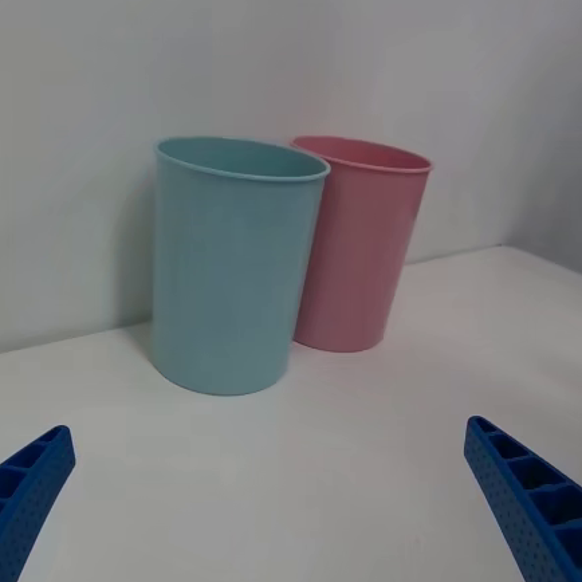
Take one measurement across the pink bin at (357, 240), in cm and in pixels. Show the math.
Physical size ≈ 25.7 cm
Opposite edges: (361, 141), (361, 350)
Size in pixels = 350 - 141 = 209 px
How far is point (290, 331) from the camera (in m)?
0.527
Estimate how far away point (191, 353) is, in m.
0.494
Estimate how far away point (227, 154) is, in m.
0.561
